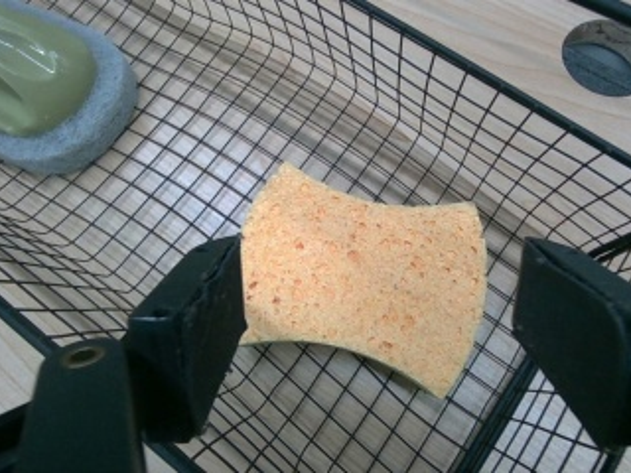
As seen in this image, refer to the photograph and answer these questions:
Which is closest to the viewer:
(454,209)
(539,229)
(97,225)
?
(454,209)

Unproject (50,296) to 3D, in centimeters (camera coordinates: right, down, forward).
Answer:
(-12.3, 2.8, 20.7)

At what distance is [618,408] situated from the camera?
0.06m

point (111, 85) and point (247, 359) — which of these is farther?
point (111, 85)

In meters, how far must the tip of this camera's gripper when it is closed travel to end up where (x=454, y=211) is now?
0.07

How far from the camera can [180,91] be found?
0.767ft

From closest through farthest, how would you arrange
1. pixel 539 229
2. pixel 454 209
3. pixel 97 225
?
1. pixel 454 209
2. pixel 539 229
3. pixel 97 225

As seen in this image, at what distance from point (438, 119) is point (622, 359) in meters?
0.17

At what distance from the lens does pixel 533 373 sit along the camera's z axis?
0.17 meters

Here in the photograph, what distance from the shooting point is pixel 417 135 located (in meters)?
0.21

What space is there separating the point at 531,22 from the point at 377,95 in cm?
10.3

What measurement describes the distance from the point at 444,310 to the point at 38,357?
179mm

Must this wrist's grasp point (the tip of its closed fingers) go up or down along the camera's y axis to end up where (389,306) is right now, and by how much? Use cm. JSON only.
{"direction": "down", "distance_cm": 2.0}

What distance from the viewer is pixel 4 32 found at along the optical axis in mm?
191

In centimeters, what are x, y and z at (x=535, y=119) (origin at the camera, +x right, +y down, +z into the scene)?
(11.1, -5.9, 20.9)

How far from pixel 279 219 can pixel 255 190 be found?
0.140 feet

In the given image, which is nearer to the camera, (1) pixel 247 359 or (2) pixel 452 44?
(1) pixel 247 359

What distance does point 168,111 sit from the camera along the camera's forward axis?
0.23 meters

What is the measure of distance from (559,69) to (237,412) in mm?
233

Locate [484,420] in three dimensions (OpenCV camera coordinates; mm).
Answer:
(70, 76, 173)

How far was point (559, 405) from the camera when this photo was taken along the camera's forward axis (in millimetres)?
172

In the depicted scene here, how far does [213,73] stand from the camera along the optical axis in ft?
0.77

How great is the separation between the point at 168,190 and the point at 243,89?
0.215ft

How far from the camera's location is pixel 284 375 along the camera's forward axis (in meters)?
0.18

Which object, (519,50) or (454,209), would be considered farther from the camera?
(519,50)

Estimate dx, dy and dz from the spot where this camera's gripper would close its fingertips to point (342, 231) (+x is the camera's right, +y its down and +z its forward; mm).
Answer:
(-5, -8, 60)

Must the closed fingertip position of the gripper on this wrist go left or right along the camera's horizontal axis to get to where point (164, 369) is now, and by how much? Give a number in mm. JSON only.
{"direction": "left", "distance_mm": 40}
